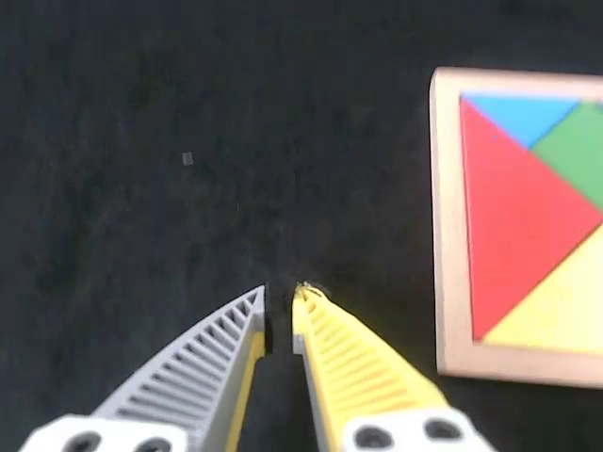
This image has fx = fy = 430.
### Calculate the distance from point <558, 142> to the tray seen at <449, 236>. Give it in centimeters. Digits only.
5.8

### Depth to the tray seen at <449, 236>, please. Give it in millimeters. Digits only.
151

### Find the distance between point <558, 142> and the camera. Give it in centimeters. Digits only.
16.3

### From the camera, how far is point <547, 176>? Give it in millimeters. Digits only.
158

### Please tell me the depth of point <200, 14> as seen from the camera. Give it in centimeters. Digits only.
18.1

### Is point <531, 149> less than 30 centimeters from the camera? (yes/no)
Yes.

